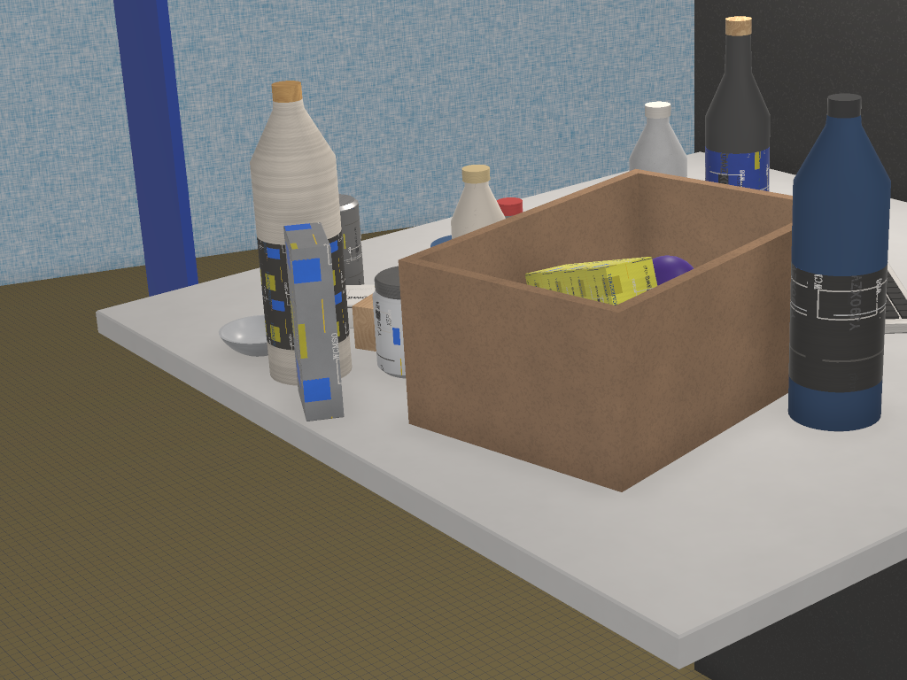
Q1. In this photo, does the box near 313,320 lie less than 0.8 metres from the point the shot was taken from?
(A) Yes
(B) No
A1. (B) No

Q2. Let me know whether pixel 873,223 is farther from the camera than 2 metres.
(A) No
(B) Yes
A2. (A) No

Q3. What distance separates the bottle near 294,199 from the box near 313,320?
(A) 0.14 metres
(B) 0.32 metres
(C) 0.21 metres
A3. (A) 0.14 metres

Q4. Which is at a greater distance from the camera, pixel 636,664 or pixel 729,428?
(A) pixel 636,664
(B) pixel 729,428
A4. (A) pixel 636,664

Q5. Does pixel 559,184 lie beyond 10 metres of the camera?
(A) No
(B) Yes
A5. (A) No

